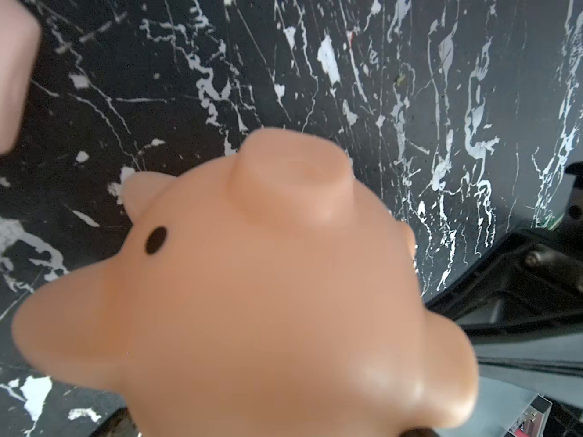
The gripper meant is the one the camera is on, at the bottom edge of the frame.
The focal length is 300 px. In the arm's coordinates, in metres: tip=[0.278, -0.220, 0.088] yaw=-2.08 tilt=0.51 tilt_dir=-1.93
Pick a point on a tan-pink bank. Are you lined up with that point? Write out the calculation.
Tan-pink bank: pixel (337, 346)
Spot straight below the gripper: (265, 424)
Error right in the image ≈ 0.007 m
Error up in the image ≈ 0.041 m
Image right, in the arm's axes = (cos(yaw), sin(yaw)) = (cos(-2.08), sin(-2.08)) = (-0.487, -0.873)
Image up, in the arm's axes = (-sin(yaw), cos(yaw)) = (0.873, -0.487)
Move = error right * image right + error up * image up = 0.007 * (-0.487, -0.873) + 0.041 * (0.873, -0.487) = (0.032, -0.026) m
Target = tip + move = (0.278, -0.220) + (0.032, -0.026) = (0.310, -0.246) m
Length of the move = sqrt(0.032^2 + (-0.026)^2) = 0.041 m
Lined up (within 0.02 m)? 0.041 >= 0.02, so no
